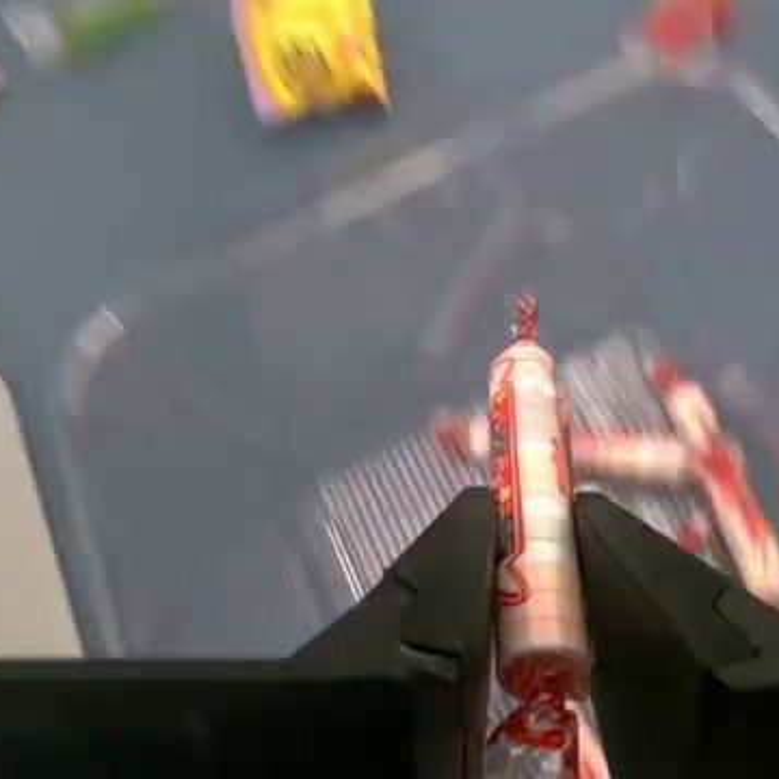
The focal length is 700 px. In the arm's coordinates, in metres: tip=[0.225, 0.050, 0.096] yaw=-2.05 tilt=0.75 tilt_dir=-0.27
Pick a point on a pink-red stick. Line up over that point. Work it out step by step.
Pink-red stick: pixel (522, 468)
Spot straight below the gripper: (543, 512)
Error right in the image ~ -0.002 m
Error up in the image ~ 0.006 m
Image right, in the arm's axes = (cos(yaw), sin(yaw)) = (cos(-2.05), sin(-2.05)) = (-0.461, -0.887)
Image up, in the arm's axes = (-sin(yaw), cos(yaw)) = (0.887, -0.461)
Move = error right * image right + error up * image up = -0.002 * (-0.461, -0.887) + 0.006 * (0.887, -0.461) = (0.006, -0.001) m
Goal = tip + move = (0.225, 0.050) + (0.006, -0.001) = (0.231, 0.049) m
Length of the move = sqrt(0.006**2 + (-0.001)**2) = 0.006 m
Lined up to begin with (within 0.02 m)? 0.006 < 0.02, so yes
